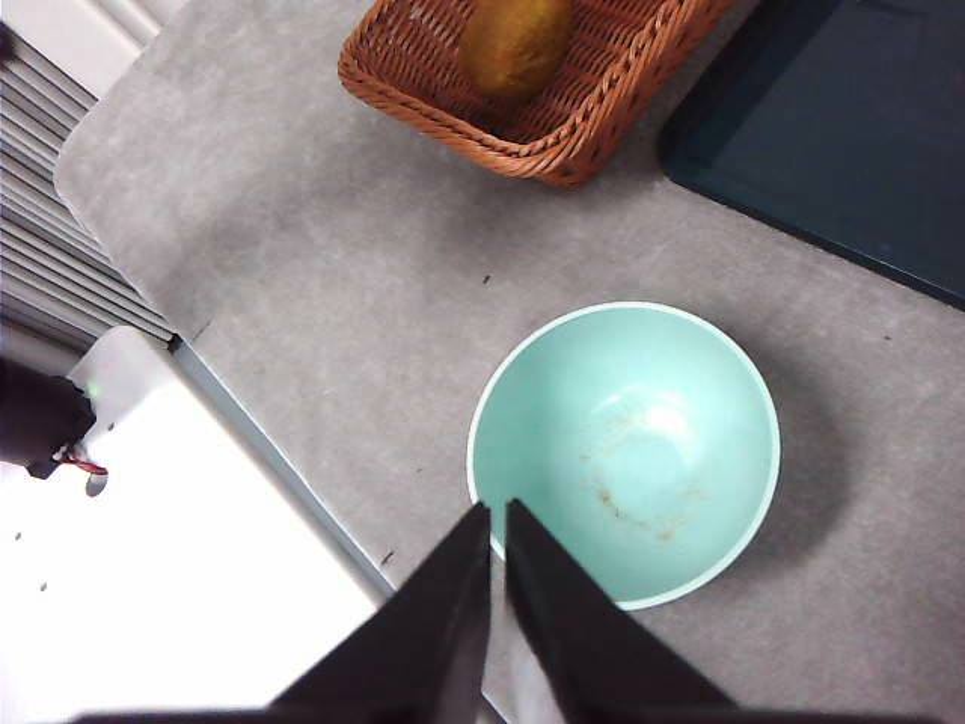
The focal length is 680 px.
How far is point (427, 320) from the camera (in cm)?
38.5
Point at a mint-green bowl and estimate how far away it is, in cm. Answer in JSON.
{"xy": [628, 421], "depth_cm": 31.2}
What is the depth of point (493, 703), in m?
0.29
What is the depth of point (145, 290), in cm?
49.8
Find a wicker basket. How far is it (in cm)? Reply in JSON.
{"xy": [397, 64], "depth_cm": 42.5}
